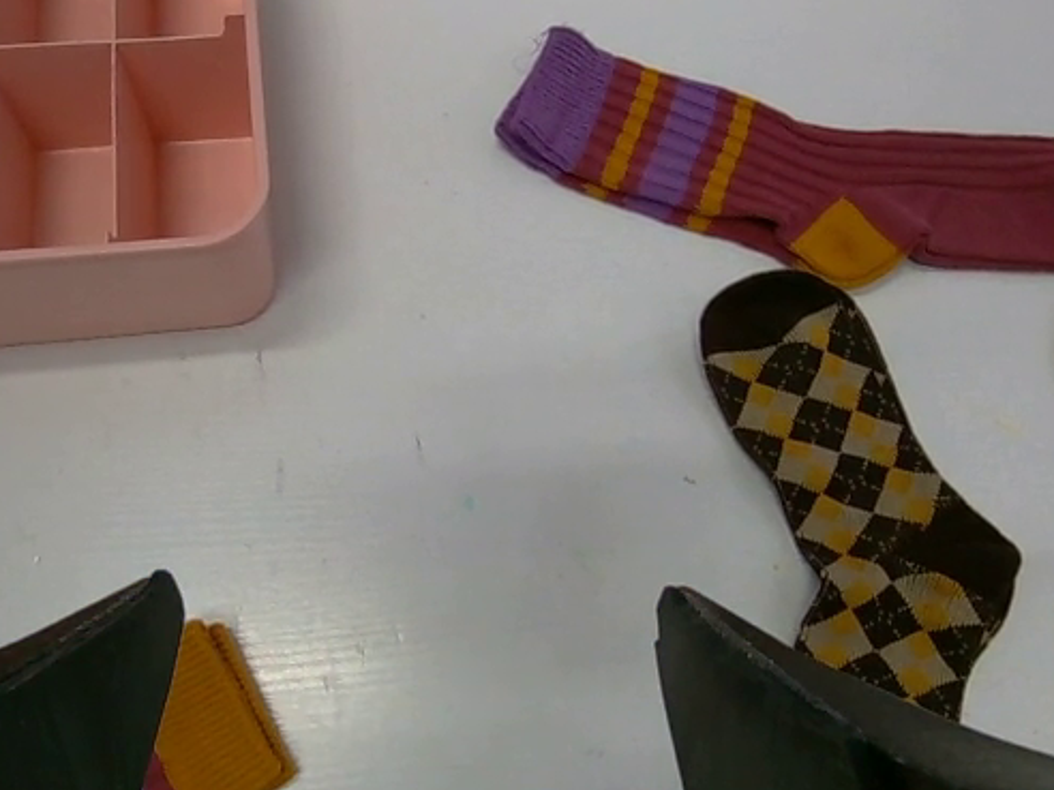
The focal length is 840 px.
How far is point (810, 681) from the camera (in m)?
0.099
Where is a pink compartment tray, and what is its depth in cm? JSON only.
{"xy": [39, 170], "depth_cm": 41.1}
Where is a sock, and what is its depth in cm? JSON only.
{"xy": [915, 570], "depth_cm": 36.8}
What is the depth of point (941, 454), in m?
0.403
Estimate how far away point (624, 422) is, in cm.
39.8
